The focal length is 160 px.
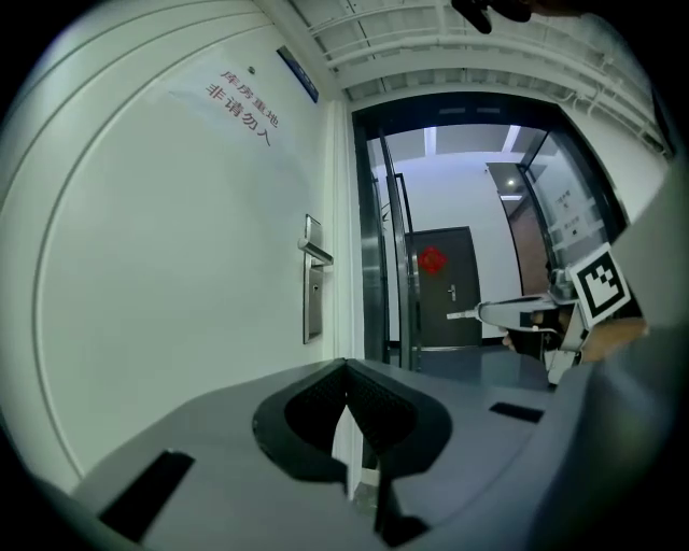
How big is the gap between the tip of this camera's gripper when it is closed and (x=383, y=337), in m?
0.64

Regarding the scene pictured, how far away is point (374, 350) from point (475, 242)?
11.143ft

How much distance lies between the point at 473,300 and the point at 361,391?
3553 millimetres

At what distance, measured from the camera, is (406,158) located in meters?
3.57

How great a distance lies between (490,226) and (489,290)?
132.5 centimetres

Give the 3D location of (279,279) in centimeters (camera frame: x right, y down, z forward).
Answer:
(-13.2, 0.7, 32.2)

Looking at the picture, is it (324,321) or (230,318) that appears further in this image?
(324,321)

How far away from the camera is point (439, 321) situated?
2802 mm

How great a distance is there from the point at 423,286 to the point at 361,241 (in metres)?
2.72

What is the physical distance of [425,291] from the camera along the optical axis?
2.98 m

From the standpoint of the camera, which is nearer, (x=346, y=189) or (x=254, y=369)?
(x=254, y=369)

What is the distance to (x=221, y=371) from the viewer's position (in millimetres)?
183

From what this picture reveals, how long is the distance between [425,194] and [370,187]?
10.682 feet

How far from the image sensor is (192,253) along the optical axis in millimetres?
171

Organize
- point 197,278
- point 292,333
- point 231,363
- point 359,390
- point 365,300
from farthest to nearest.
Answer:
point 365,300 > point 292,333 > point 231,363 > point 197,278 > point 359,390

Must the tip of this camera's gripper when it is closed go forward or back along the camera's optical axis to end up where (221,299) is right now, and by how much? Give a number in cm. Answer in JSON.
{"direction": "forward", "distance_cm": 9.7}

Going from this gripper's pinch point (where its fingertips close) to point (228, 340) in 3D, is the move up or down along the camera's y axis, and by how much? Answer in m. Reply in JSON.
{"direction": "down", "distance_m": 0.045}

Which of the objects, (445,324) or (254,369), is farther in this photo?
(445,324)

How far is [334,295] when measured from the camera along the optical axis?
45.9cm

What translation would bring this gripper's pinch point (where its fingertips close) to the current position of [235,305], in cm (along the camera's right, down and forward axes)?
(-17.9, -0.7, 11.8)

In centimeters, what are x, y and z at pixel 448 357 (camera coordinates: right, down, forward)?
(195.6, 152.9, 252.6)

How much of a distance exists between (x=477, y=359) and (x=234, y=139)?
12.277 feet

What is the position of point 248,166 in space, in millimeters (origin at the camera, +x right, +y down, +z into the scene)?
(-184, -213, 254)

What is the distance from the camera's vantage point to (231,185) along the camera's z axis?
22.6 centimetres

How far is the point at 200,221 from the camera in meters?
0.18

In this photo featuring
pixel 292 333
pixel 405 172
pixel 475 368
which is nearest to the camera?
pixel 292 333

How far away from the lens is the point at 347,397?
0.10 meters
